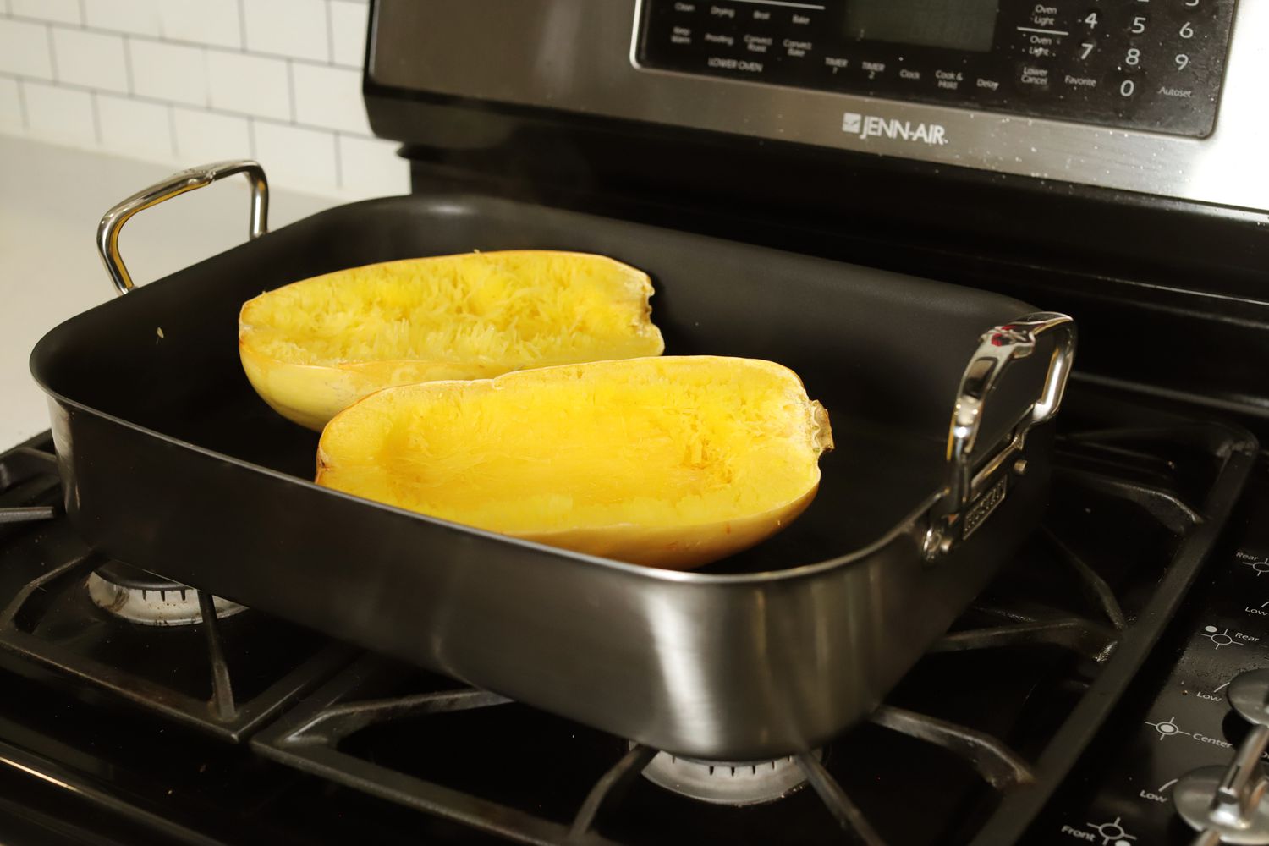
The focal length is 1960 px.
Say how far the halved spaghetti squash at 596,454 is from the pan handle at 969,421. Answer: 196 mm
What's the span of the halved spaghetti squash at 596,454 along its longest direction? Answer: 219 mm
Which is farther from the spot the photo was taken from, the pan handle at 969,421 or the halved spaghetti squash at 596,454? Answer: The halved spaghetti squash
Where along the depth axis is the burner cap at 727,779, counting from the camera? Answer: 759 mm
